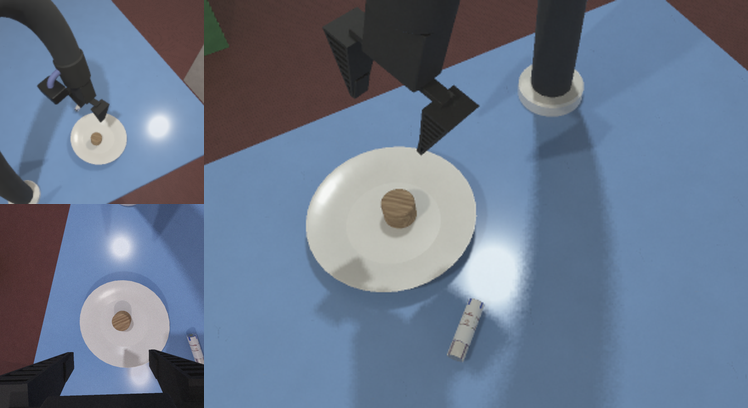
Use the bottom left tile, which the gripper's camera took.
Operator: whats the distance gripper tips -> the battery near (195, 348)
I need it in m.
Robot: 0.222 metres
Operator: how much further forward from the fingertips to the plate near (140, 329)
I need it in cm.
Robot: 17.2 centimetres
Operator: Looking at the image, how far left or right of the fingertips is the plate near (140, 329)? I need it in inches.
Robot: 2.5 inches right
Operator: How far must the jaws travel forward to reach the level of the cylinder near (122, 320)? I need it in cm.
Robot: 14.9 centimetres
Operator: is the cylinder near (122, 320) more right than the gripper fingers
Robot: yep
